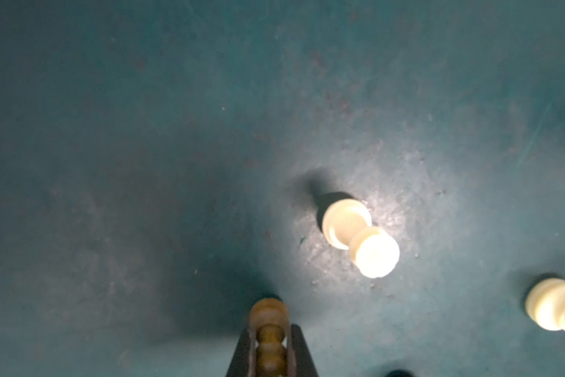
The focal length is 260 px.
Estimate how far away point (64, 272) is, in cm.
9.1
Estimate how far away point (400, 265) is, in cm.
10.3
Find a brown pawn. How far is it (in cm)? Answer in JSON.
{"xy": [269, 315], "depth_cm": 9.3}
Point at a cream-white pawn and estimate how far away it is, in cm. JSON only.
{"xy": [371, 257], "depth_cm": 7.2}
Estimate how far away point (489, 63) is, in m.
0.086
